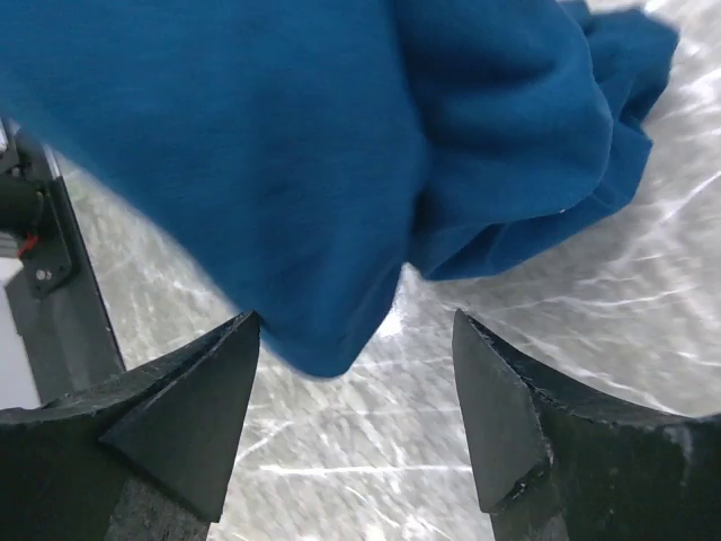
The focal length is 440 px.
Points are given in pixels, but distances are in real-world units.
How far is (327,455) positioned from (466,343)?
0.253 meters

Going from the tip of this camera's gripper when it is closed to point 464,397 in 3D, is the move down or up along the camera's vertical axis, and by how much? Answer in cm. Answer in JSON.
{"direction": "down", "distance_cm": 1.9}

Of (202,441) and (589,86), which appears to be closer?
(202,441)

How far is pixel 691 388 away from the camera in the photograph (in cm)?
25.7

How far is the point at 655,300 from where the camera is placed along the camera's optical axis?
26.8 cm

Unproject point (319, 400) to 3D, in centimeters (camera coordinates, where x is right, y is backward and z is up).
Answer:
(-3.9, -34.6, -10.3)

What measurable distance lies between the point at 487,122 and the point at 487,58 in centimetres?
2.0

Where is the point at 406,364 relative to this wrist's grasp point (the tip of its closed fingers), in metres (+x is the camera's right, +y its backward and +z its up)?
(0.032, -0.173, -0.052)

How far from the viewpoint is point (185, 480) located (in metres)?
0.091

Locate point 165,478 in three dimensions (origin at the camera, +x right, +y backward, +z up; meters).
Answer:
(-0.038, -0.083, -0.040)

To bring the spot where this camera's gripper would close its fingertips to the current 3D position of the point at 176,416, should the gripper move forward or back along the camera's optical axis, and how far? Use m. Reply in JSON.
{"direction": "back", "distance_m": 0.062}

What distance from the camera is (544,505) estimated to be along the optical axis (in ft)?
0.234

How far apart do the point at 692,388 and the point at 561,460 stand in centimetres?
25.5

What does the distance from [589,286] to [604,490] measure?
0.826 feet

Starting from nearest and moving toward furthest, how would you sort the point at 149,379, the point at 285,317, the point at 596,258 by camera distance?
the point at 149,379
the point at 285,317
the point at 596,258

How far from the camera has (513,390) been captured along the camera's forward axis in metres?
0.085

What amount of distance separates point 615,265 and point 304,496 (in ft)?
0.920

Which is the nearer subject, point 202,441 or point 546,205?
point 202,441

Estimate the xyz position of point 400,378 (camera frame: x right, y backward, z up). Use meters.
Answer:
(0.023, -0.323, -0.080)

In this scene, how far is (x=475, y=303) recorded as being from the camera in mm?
308

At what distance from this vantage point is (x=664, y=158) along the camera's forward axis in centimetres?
27.3

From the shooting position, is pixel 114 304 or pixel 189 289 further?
pixel 114 304

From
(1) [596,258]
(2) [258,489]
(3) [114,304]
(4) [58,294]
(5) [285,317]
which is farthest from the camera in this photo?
(4) [58,294]

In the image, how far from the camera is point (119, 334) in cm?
43.4

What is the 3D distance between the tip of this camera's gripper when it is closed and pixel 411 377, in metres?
0.185

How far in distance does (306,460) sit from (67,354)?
293 mm

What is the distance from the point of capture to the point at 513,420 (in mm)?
85
